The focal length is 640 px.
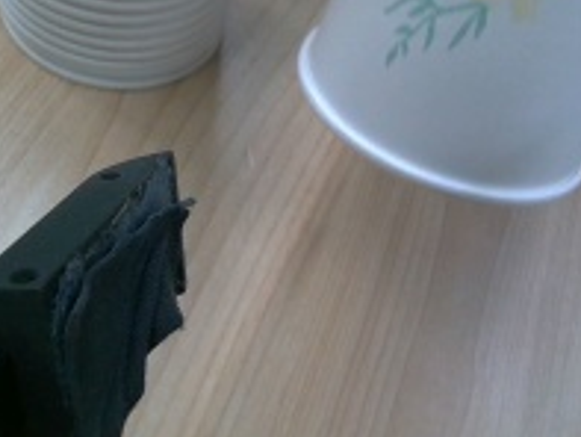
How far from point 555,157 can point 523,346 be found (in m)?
0.108

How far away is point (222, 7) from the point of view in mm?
210

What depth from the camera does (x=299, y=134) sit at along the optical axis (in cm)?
22.0

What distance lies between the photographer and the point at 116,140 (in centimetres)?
20.5

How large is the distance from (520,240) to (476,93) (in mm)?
129

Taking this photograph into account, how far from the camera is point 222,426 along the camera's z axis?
0.579 feet

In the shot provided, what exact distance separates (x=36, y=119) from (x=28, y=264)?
14.6 cm

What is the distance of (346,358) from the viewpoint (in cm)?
19.1

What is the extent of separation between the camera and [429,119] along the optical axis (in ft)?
0.362

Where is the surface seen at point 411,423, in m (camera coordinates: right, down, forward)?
(0.035, 0.059, 0.186)

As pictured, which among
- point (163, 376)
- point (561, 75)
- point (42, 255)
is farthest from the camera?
point (163, 376)

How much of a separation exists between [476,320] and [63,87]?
0.495 feet

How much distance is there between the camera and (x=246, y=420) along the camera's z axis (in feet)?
0.584

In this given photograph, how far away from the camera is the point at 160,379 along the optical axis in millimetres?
179

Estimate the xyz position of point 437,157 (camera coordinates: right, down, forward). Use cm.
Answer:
(2.7, -1.1, 11.3)

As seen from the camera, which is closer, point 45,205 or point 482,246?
point 45,205

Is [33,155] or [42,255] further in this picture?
[33,155]

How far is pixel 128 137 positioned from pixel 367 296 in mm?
90

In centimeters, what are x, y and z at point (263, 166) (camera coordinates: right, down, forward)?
(-0.8, -1.7, 21.2)

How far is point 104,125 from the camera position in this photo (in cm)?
20.6

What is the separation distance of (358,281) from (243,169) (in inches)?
2.03

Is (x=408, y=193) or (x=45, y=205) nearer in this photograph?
(x=45, y=205)

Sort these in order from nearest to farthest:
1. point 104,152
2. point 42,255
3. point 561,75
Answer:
point 42,255 < point 561,75 < point 104,152
